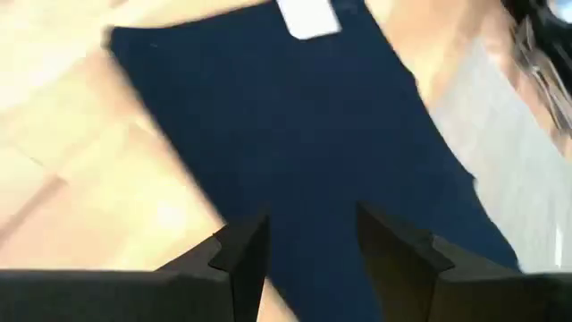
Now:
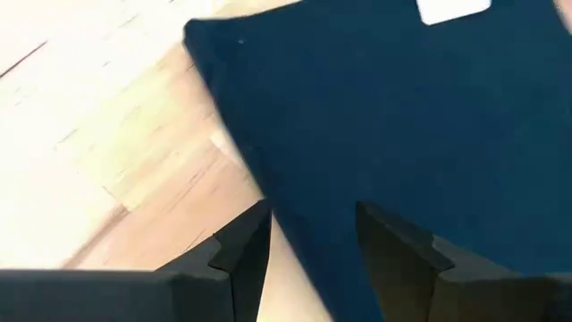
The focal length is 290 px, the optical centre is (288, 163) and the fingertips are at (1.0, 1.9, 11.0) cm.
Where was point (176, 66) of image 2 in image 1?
[99, 63]
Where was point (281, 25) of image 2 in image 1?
[188, 36]
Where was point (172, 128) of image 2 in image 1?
[99, 113]
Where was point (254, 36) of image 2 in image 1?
[167, 43]
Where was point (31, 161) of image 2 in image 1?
out of view
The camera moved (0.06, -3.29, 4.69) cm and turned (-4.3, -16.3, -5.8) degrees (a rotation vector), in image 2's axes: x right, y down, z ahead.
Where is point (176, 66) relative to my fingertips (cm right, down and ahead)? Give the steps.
Same point in image 1: (99, 63)
Lens distortion: small
With the camera's turn undone = (99, 63) rotated by (4.3, 16.3, 5.8) degrees = (207, 39)
Shift in x = 207 - 176 = 31 px
Pixels from centre = 207 - 288 = -81 px
Depth = (focal length · move right - pixels from centre · move ahead) / shift = (290 · 0.06 - (-81) · 4.69) / 31 = (17.4 - (-379.89)) / 31 = 397.29 / 31 = 12.8 cm
Right of the camera = (x - centre x) · depth / focal length = (176 - 288) · 12.8 / 290 = -4.9 cm
Down from the camera = (y - centre y) · depth / focal length = (66 - 163) · 12.8 / 290 = -4.3 cm
Offset = (right, down, depth) - fingertips = (-4.9, -4.3, 12.8) - (1.0, 1.9, 11.0) = (-5.9, -6.2, 1.8) cm
If I closed now, would that point be between the fingertips? no
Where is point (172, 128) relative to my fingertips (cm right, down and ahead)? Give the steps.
Same point in image 1: (99, 113)
Lens distortion: small
With the camera's turn undone = (99, 113) rotated by (4.3, 16.3, 5.8) degrees = (204, 85)
Shift in y = 85 - 128 = -43 px
Pixels from centre = 85 - 163 = -78 px
Depth = (focal length · move down - pixels from centre · move ahead) / shift = (290 · (-3.29) - (-78) · 4.69) / (-43) = (-954.1 - (-365.82)) / (-43) = -588.28 / (-43) = 13.7 cm
Right of the camera = (x - centre x) · depth / focal length = (172 - 288) · 13.7 / 290 = -5.5 cm
Down from the camera = (y - centre y) · depth / focal length = (128 - 163) · 13.7 / 290 = -1.7 cm
Offset = (right, down, depth) - fingertips = (-5.5, -1.7, 13.7) - (1.0, 1.9, 11.0) = (-6.5, -3.6, 2.7) cm
If I closed now, would that point be between the fingertips? no
